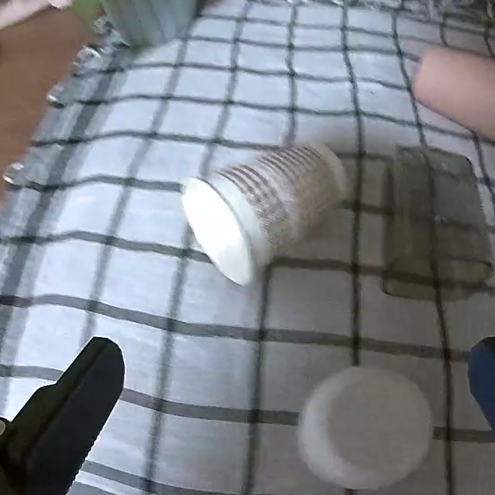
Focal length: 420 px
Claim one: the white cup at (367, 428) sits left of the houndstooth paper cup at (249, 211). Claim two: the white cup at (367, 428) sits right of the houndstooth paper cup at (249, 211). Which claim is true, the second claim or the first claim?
The second claim.

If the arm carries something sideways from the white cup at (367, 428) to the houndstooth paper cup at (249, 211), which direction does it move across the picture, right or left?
Left.

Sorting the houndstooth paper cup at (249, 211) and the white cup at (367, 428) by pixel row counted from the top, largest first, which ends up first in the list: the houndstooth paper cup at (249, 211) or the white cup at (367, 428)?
The white cup.

